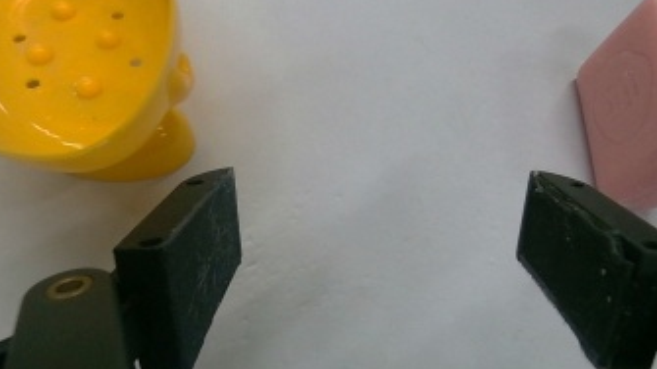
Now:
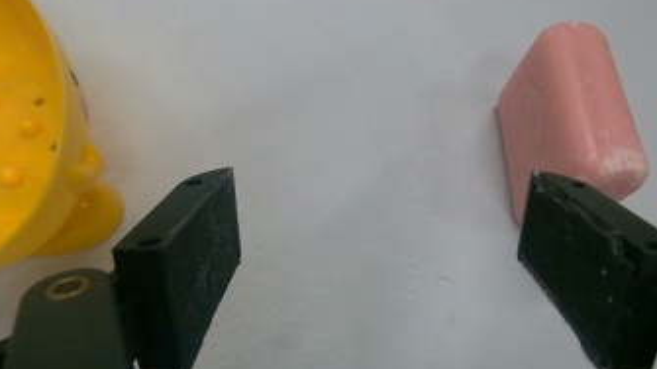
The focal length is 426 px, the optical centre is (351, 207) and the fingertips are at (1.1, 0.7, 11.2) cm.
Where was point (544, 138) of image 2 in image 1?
[648, 104]
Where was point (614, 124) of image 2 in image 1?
out of view
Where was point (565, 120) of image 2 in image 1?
out of view
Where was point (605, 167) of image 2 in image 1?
out of view
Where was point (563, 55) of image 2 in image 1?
out of view
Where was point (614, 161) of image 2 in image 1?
out of view
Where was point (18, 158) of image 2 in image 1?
[96, 69]
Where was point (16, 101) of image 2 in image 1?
[94, 11]
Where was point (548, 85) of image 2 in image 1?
[655, 50]
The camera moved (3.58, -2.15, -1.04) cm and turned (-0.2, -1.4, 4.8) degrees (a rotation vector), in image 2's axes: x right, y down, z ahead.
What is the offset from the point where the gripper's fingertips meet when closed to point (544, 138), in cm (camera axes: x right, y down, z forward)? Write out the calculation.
Same point in image 1: (648, 104)
Lens distortion: small
Without the rotation = (648, 104) rotated by (0.2, 1.4, -4.8) degrees = (654, 75)
Shift in x = 654 - 544 = 110 px
Pixels from centre = 654 - 351 = 303 px
Depth = (focal length * move right - pixels from centre * move ahead) / shift = (426 * 3.58 - 303 * (-1.04)) / 110 = (1525.08 - (-315.12)) / 110 = 1840.2 / 110 = 16.7 cm
Right of the camera = (x - centre x) * depth / focal length = (544 - 351) * 16.7 / 426 = 7.6 cm
Down from the camera = (y - centre y) * depth / focal length = (138 - 207) * 16.7 / 426 = -2.7 cm
Offset = (right, down, depth) - fingertips = (7.6, -2.7, 16.7) - (1.1, 0.7, 11.2) = (6.5, -3.4, 5.5) cm
Between the fingers? no
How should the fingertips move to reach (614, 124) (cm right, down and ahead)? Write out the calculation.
Same point in image 1: out of view, so can't triangulate
Depth by eye: about 15.0 cm
Right of the camera = (x - centre x) * depth / focal length = (614 - 351) * 15.0 / 426 = 9.3 cm
Down from the camera = (y - centre y) * depth / focal length = (124 - 207) * 15.0 / 426 = -2.9 cm
Offset = (right, down, depth) - fingertips = (9.3, -2.9, 15.0) - (1.1, 0.7, 11.2) = (8.2, -3.6, 3.8) cm
Between the fingers? no
